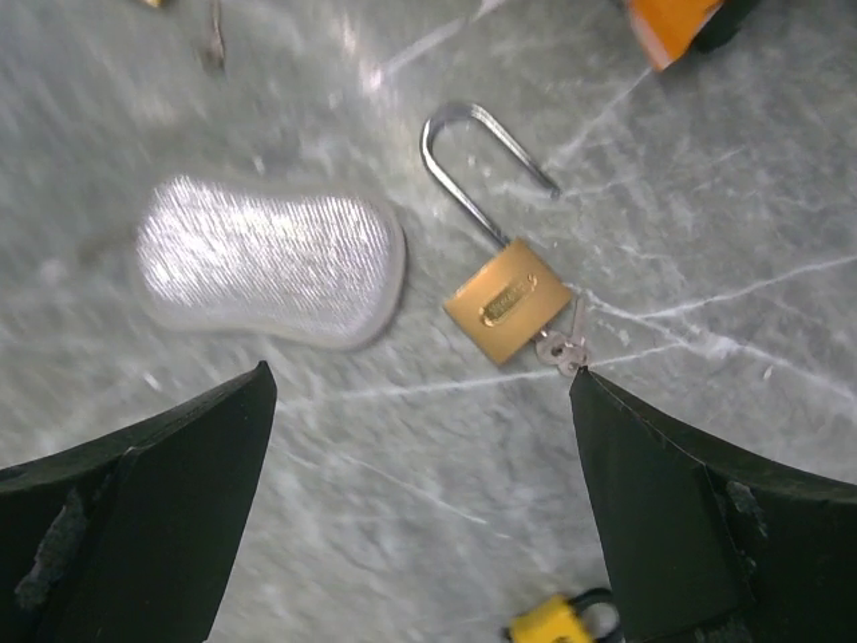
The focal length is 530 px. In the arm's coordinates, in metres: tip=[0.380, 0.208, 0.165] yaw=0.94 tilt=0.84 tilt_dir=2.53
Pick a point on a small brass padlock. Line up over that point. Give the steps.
Small brass padlock: at (506, 304)
Where the gripper would land: (438, 341)
Offset right in the picture ≈ 0.038 m
Offset up in the picture ≈ 0.021 m
Picture right, in the arm's axes = (cos(yaw), sin(yaw)) = (cos(0.94), sin(0.94)) = (0.590, 0.808)
Picture up, in the arm's axes = (-sin(yaw), cos(yaw)) = (-0.808, 0.590)
Move = offset right × picture right + offset up × picture up = 0.038 × (0.590, 0.808) + 0.021 × (-0.808, 0.590) = (0.005, 0.043) m
Goal = tip + move = (0.380, 0.208) + (0.005, 0.043) = (0.385, 0.251) m
Length of the move = √(0.005² + 0.043²) = 0.043 m
Lined up to begin with (within 0.02 m)? 0.043 ≥ 0.02, so no
